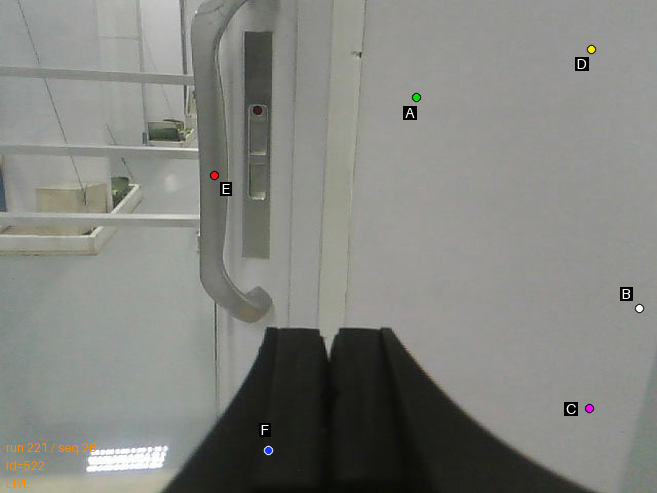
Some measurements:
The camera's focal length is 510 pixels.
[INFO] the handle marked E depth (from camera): 43 cm.
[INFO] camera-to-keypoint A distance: 50 cm.
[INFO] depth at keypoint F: 7 cm.
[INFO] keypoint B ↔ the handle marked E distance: 51 cm.
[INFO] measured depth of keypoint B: 60 cm.
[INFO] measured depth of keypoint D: 50 cm.
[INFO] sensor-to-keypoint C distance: 64 cm.
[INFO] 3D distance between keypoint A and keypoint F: 46 cm.
